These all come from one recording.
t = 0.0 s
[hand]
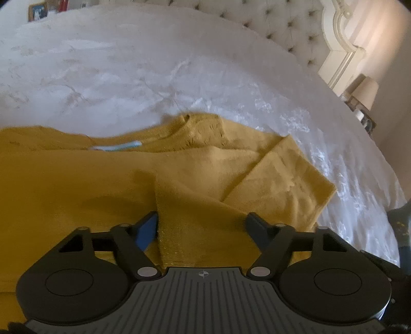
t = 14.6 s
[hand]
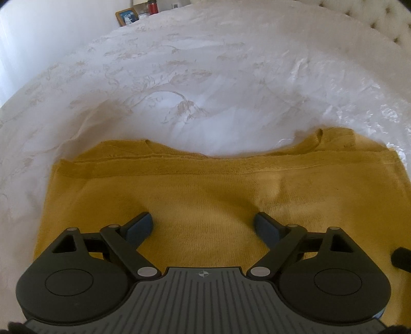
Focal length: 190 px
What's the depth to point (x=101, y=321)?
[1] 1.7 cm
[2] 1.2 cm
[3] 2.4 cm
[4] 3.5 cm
[4]
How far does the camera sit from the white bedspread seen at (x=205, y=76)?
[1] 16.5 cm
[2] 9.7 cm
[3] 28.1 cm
[3]
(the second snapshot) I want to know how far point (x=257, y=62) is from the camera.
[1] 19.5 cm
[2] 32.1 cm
[2]
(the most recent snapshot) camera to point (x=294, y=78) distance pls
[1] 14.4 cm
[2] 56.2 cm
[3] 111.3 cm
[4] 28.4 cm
[4]
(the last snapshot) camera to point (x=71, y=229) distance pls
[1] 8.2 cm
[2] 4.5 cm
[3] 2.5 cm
[1]
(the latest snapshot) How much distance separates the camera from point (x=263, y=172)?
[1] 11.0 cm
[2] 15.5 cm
[2]
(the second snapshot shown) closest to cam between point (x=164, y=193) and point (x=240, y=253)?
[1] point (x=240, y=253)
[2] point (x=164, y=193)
[1]
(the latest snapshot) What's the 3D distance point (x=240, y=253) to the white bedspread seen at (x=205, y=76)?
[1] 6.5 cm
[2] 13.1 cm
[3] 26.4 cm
[3]
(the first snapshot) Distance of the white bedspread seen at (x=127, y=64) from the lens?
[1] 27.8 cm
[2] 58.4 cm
[1]
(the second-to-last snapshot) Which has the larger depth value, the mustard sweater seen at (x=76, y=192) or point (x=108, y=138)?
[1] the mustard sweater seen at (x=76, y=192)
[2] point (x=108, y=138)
[2]
